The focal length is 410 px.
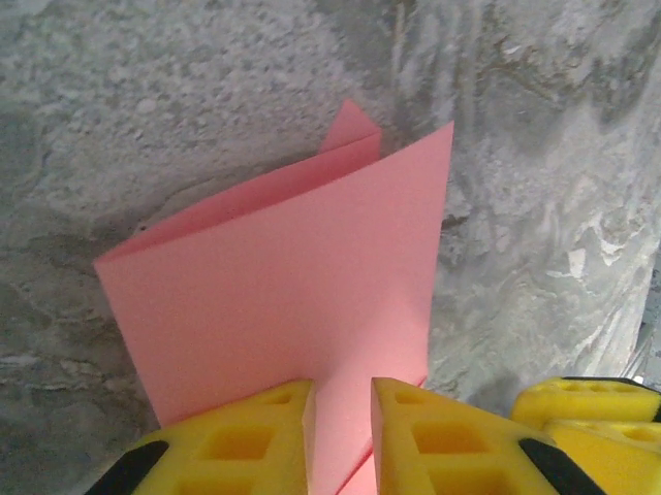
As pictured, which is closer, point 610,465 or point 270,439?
point 270,439

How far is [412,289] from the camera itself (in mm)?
121

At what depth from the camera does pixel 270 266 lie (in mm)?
74

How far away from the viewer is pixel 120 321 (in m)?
0.061

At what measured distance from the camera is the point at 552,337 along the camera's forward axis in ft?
0.852

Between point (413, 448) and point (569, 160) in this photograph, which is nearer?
point (413, 448)

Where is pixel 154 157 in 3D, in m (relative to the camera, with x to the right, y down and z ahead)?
(-0.035, -0.018, 0.078)

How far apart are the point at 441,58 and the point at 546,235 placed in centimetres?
12.9

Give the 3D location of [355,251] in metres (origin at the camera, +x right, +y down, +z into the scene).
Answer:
(0.005, 0.001, 0.091)

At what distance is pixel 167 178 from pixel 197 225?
0.011 m

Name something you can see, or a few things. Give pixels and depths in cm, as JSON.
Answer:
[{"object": "folded pink paper", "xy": [289, 278], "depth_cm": 7.8}]

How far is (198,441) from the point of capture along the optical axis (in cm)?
6.4

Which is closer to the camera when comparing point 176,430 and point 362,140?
point 176,430

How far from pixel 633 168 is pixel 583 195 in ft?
0.302

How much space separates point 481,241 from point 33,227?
151 millimetres

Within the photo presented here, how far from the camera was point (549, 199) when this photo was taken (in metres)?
0.206

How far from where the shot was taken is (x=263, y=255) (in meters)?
0.073

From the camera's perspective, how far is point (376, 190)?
93 millimetres
